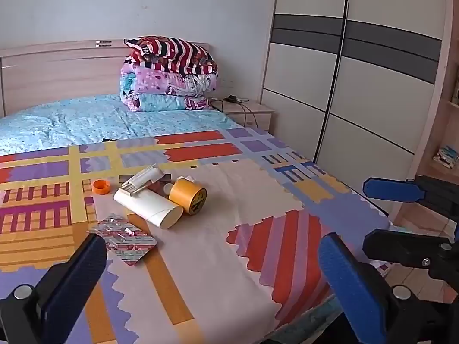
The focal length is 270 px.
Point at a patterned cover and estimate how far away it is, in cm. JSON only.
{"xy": [233, 272], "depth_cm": 32.3}
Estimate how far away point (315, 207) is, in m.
0.472
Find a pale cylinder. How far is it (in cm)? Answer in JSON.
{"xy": [147, 204], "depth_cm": 37.7}
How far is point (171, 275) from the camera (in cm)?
30.6
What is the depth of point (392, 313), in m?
0.062
